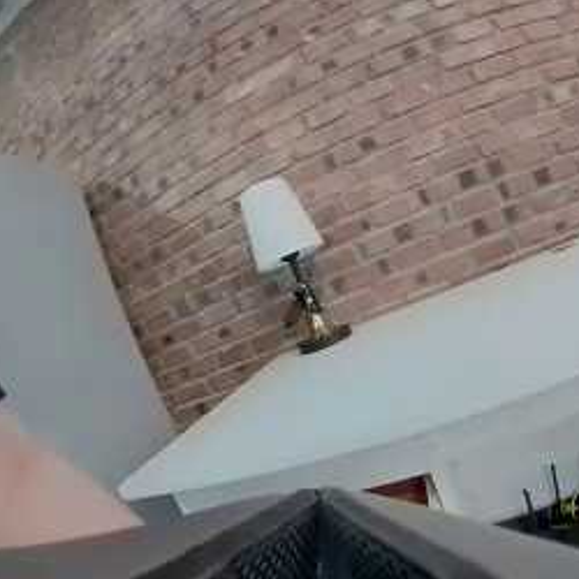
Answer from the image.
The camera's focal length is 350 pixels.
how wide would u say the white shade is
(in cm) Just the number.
12.7
